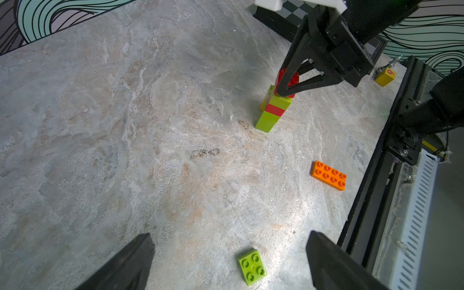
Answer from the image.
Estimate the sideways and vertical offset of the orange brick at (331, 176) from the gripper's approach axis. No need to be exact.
The in-plane displacement from the gripper axis to the orange brick at (331, 176) amounts to 8 in right and 4 in down.
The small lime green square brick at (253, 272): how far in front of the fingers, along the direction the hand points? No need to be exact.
The small lime green square brick at (253, 272) is 3 in ahead.
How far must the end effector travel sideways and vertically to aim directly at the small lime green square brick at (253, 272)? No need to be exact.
Needs 1 in right and 7 in down to point at the small lime green square brick at (253, 272).
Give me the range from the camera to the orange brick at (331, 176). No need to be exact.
13 in or so.
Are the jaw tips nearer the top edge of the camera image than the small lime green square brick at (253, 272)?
Yes.
